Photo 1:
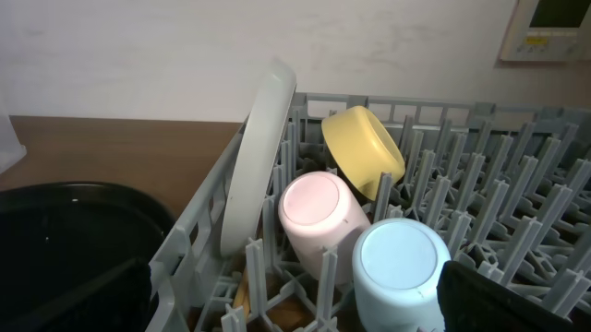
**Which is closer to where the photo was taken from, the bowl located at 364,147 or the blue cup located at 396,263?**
The blue cup

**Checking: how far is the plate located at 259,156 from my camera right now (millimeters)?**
210 mm

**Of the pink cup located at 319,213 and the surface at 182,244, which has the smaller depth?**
The surface at 182,244

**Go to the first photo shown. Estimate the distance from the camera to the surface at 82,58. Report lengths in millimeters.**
573 mm

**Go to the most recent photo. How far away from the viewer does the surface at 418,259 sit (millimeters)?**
183 mm

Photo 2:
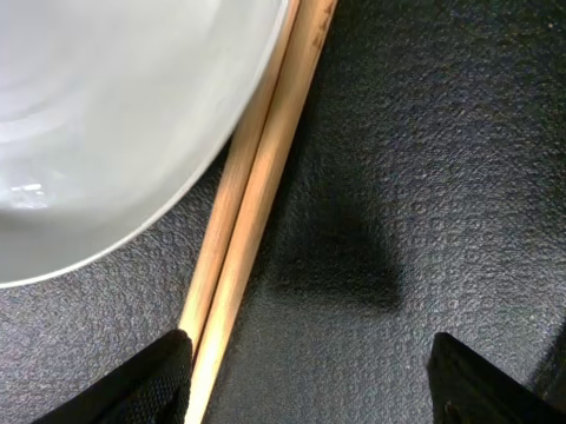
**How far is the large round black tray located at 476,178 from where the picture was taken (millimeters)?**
99 mm

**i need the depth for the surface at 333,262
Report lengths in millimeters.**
111 mm

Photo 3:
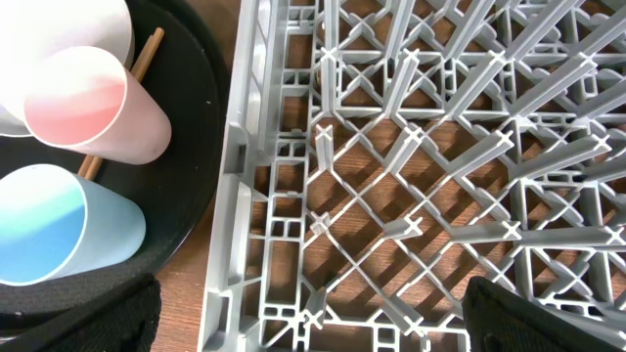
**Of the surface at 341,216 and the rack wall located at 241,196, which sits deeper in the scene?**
The surface at 341,216

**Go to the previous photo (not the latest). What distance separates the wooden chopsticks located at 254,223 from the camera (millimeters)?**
108 mm

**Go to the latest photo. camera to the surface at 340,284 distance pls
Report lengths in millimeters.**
262 mm

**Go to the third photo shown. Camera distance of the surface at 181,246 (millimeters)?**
260 mm

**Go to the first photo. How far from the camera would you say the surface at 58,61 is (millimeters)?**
576 mm

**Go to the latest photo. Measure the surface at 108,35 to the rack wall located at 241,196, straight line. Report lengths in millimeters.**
263 mm

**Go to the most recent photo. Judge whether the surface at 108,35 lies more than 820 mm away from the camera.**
No

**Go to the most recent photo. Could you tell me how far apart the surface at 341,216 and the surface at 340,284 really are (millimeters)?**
56 mm

